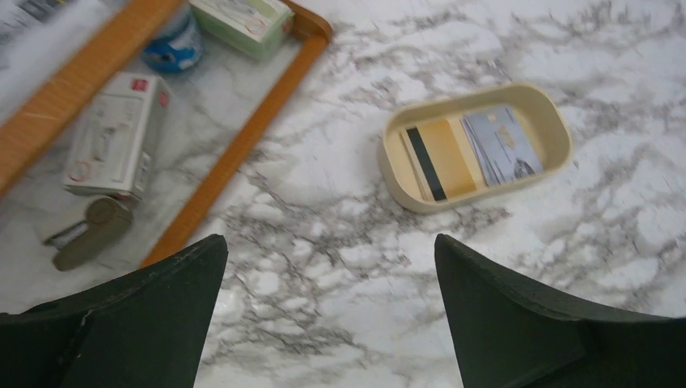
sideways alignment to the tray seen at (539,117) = right 21.6 cm
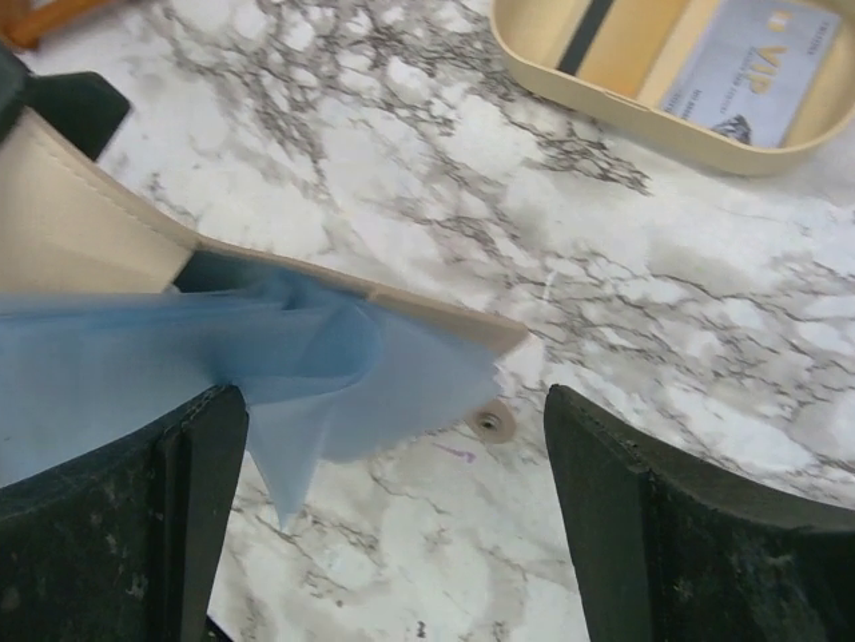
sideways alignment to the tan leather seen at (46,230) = left 6.9 cm
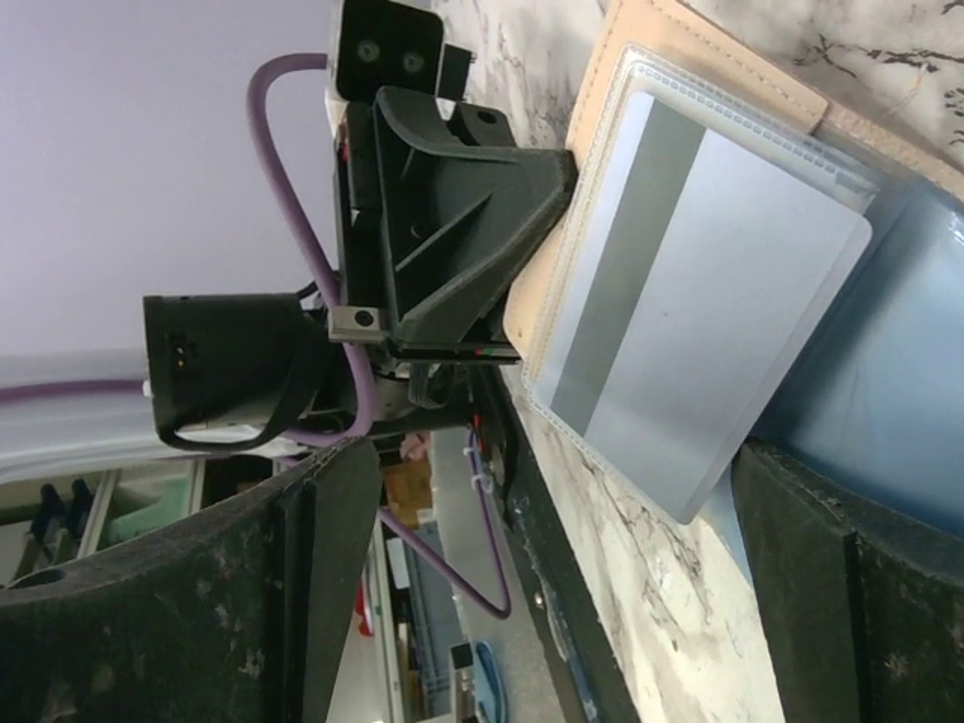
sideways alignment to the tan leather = right 4.5 cm
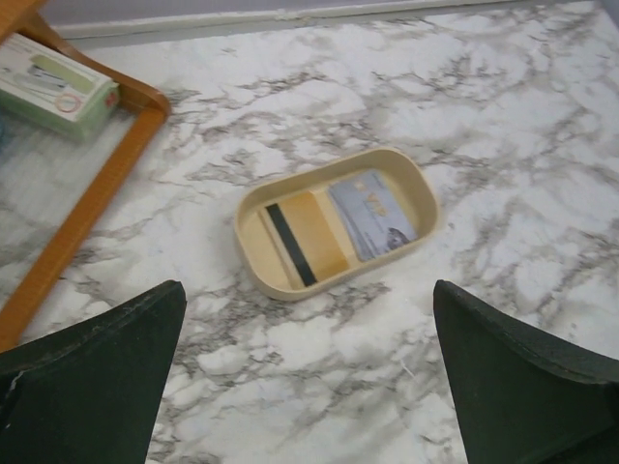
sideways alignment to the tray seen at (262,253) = left 5.1 cm
